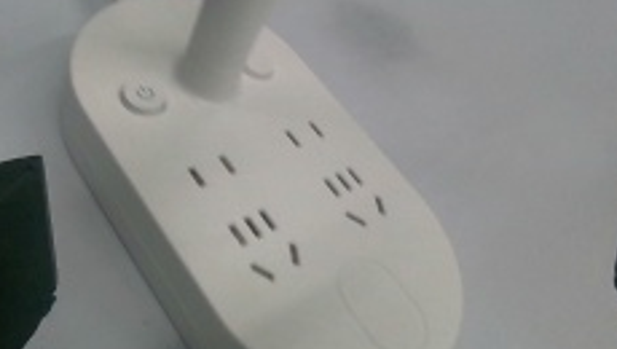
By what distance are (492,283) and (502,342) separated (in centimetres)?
2.7

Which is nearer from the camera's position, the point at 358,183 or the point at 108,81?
the point at 108,81

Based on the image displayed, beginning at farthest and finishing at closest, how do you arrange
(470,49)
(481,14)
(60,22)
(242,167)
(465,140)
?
1. (481,14)
2. (470,49)
3. (465,140)
4. (60,22)
5. (242,167)

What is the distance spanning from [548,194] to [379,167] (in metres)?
0.130

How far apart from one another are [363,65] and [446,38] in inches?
3.19

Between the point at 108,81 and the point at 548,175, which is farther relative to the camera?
the point at 548,175

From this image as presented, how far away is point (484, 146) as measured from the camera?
317mm

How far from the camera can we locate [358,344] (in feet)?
0.592

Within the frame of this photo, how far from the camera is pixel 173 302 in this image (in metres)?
0.182

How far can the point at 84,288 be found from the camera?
0.186 meters

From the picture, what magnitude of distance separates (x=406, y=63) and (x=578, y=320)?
0.158 meters

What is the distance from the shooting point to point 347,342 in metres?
0.179

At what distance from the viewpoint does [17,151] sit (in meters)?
0.203

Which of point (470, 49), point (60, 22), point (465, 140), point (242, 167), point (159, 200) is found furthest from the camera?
point (470, 49)

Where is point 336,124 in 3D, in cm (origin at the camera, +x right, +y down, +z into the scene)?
(1.1, -2.0, 23.2)

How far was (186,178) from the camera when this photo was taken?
0.188 metres

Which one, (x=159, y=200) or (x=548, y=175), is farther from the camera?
(x=548, y=175)

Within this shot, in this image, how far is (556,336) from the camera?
258 millimetres

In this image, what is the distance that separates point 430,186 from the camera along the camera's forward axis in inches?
11.07

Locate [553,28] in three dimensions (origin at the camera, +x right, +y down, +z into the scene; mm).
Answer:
(183, -110, 436)

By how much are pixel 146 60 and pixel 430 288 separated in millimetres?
130

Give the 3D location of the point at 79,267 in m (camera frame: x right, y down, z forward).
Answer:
(-0.075, 0.030, 0.189)

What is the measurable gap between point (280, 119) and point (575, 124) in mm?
230
